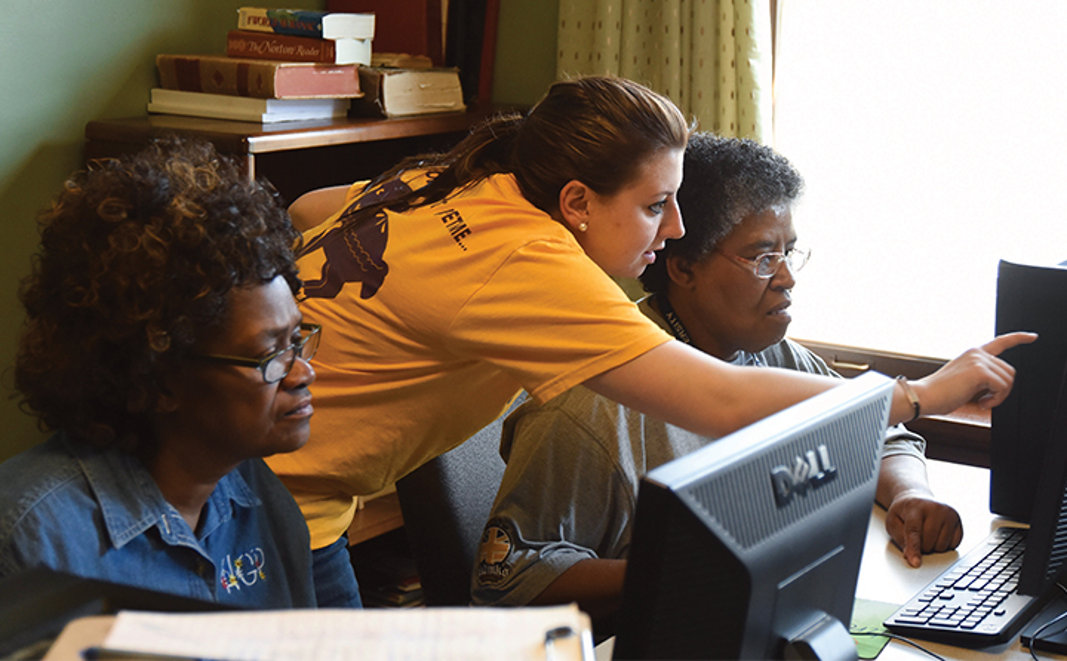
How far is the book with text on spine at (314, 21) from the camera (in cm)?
204.6
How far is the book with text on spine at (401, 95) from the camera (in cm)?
219.9
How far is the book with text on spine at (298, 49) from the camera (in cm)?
203.7
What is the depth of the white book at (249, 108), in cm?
198.9
